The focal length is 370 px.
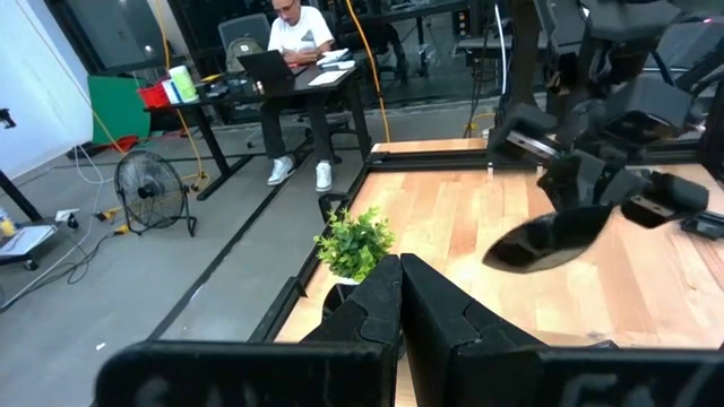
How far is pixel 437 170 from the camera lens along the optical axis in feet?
2.875

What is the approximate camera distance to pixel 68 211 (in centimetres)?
243.5

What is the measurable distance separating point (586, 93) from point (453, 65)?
11.377ft

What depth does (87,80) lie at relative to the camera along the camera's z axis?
3495mm

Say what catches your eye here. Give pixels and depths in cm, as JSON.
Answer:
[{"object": "desk", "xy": [307, 80], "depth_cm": 206.1}]

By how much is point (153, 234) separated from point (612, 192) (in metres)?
2.486

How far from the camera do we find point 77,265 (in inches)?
83.75

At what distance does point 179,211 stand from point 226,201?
29.8cm

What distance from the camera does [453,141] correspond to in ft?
3.243

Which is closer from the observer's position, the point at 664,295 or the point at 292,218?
the point at 664,295

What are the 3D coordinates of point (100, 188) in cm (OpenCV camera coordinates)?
(-220.0, -16.3, 300.8)

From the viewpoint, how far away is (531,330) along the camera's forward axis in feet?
1.605

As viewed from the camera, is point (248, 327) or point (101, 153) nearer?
point (248, 327)

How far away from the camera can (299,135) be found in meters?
3.181

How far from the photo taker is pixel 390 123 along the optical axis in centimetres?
306.8

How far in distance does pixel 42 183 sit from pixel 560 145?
4347 millimetres

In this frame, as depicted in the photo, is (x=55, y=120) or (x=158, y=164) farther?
(x=55, y=120)

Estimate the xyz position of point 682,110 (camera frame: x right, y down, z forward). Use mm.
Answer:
(255, -78, 291)
